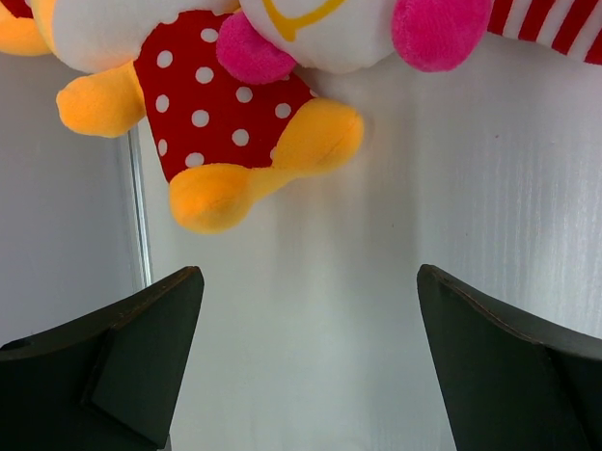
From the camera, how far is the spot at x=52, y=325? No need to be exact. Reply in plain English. It's about 0.29 meters away.
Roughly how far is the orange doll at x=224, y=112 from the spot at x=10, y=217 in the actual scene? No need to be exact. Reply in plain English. Roughly 0.20 meters.
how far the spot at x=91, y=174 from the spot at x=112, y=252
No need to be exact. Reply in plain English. roughly 0.07 meters
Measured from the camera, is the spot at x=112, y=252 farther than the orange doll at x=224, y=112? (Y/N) Y
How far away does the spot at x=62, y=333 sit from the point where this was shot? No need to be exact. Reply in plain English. Roughly 0.08 meters from the viewpoint.
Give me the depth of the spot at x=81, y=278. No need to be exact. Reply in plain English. The camera is 0.31 meters from the spot at x=81, y=278.
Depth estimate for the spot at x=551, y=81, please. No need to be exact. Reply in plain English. Estimated at 0.17 meters.
